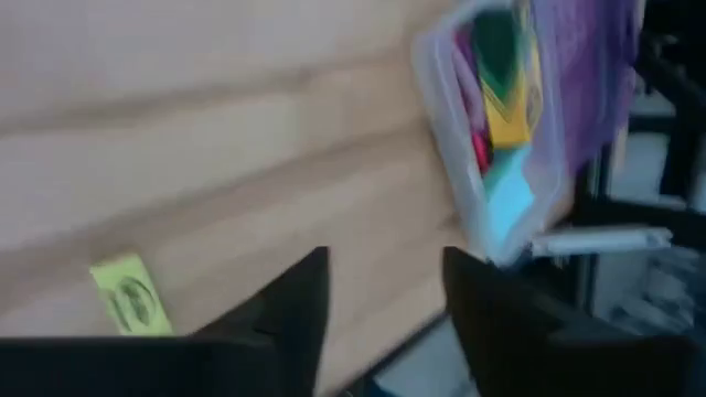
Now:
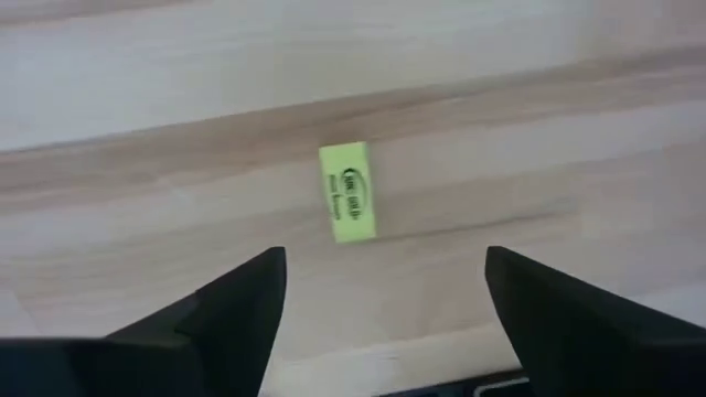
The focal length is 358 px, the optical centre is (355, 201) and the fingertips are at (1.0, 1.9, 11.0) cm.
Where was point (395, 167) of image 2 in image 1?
[172, 262]
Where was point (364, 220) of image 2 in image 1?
[155, 319]
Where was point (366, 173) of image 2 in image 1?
[144, 275]
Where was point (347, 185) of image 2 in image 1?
[127, 293]
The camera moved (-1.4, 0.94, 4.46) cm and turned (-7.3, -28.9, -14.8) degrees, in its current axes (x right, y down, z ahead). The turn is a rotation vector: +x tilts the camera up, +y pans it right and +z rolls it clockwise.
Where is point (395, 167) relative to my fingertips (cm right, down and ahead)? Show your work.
Same point in image 1: (172, 262)
Lens distortion: small
With the camera's turn undone = (172, 262) rotated by (7.3, 28.9, 14.8) degrees = (363, 190)
Shift in x = 363 − 395 = -32 px
Pixels from centre = 363 − 355 = 8 px
Depth = (focal length × move right − pixels from centre × move ahead) / shift = (358 × (-1.4) − 8 × 4.46) / (-32) = (-501.2 − 35.68) / (-32) = -536.88 / (-32) = 16.8 cm
Right of the camera = (x − centre x) × depth / focal length = (395 − 355) × 16.8 / 358 = 1.9 cm
Down from the camera = (y − centre y) × depth / focal length = (167 − 201) × 16.8 / 358 = -1.6 cm
Offset = (right, down, depth) − fingertips = (1.9, -1.6, 16.8) − (1.0, 1.9, 11.0) = (0.9, -3.5, 5.8) cm
Between the fingers? no
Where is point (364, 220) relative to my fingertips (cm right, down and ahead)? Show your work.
Same point in image 1: (155, 319)
Lens distortion: small, but there's too little parallax to triangulate reliably
Depth by eye ≈ 16.4 cm
Right of the camera = (x − centre x) × depth / focal length = (364 − 355) × 16.4 / 358 = 0.4 cm
Down from the camera = (y − centre y) × depth / focal length = (220 − 201) × 16.4 / 358 = 0.9 cm
Offset = (right, down, depth) − fingertips = (0.4, 0.9, 16.4) − (1.0, 1.9, 11.0) = (-0.6, -1.0, 5.4) cm
Between the fingers? no
